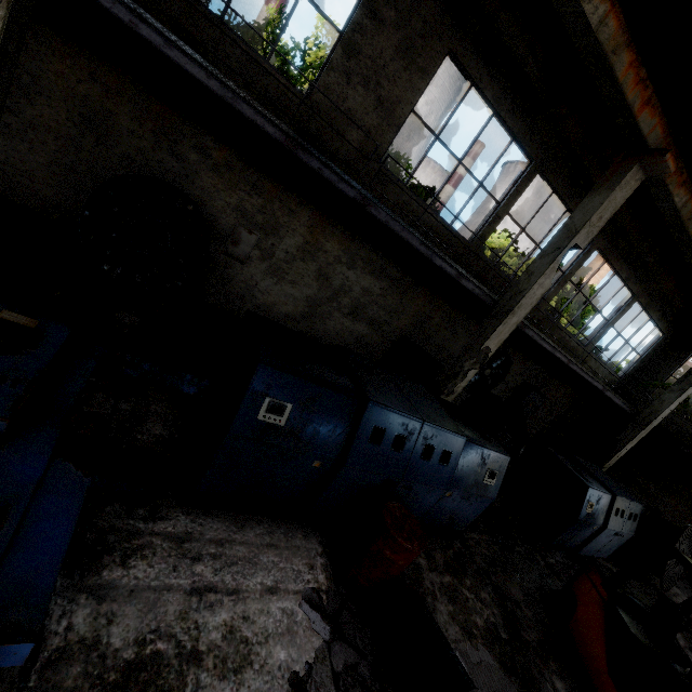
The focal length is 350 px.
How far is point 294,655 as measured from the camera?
3221 millimetres

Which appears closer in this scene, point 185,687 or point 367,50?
point 185,687

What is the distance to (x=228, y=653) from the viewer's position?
2938mm

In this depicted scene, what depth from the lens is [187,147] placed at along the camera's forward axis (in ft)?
22.4

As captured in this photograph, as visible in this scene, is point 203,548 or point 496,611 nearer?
point 203,548

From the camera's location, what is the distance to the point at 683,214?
7.84m

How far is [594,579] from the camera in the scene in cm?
584

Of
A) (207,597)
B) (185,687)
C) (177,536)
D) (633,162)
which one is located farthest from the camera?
(633,162)

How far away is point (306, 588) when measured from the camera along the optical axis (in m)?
3.84

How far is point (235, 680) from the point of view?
9.23ft

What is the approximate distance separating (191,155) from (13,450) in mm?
6897

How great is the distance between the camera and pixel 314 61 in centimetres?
1437

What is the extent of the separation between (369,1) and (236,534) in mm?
9213

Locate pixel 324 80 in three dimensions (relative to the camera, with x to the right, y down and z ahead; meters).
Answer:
(-0.42, -5.35, 6.97)

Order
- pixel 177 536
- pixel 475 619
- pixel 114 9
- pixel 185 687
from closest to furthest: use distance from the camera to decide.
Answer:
pixel 185 687 → pixel 177 536 → pixel 114 9 → pixel 475 619

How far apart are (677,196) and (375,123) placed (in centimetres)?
673

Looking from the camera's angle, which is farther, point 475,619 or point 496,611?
point 496,611

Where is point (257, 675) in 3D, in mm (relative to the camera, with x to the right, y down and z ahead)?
(-747, 2791, 2934)

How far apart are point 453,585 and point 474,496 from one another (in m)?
1.38

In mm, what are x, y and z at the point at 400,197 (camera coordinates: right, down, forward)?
(1367, -3723, 8664)

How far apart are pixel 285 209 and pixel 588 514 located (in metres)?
10.3

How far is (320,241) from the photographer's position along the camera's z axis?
28.2 feet

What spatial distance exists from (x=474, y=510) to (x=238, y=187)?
797 cm
